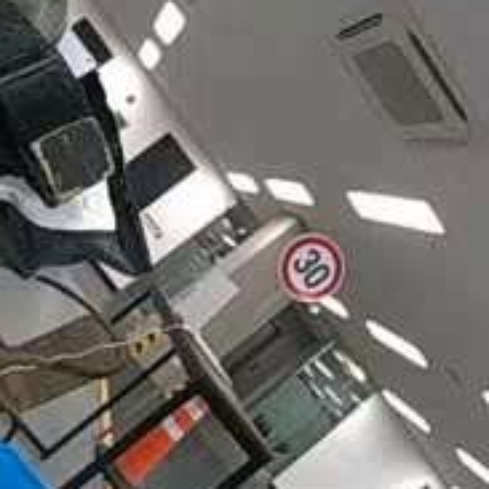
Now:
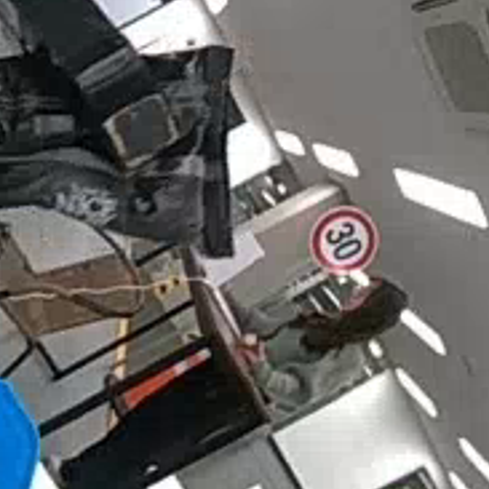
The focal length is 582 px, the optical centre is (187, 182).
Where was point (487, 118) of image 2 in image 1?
[426, 129]
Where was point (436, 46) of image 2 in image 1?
[367, 69]
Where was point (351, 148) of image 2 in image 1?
[302, 177]
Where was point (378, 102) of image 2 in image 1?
[321, 130]
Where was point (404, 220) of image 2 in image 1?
[365, 239]
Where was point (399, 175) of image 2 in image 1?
[352, 196]
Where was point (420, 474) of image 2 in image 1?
out of view
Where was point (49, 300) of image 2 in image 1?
[28, 373]
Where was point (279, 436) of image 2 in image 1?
[279, 482]
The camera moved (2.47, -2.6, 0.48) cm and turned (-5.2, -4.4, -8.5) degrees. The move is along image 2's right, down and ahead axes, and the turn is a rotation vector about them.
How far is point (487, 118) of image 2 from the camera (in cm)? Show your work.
In image 1: (426, 129)
Lens distortion: small
Without the rotation = (426, 129) rotated by (5.2, 4.4, 8.5) degrees = (492, 114)
Disparity in x = 492 − 487 = 5 px, too small to triangulate
Depth ≈ 326.7 cm
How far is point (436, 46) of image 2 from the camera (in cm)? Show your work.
In image 1: (367, 69)
Lens distortion: small
Without the rotation = (367, 69) rotated by (5.2, 4.4, 8.5) degrees = (441, 42)
Disparity in x = 441 − 436 = 5 px, too small to triangulate
Depth ≈ 336.6 cm
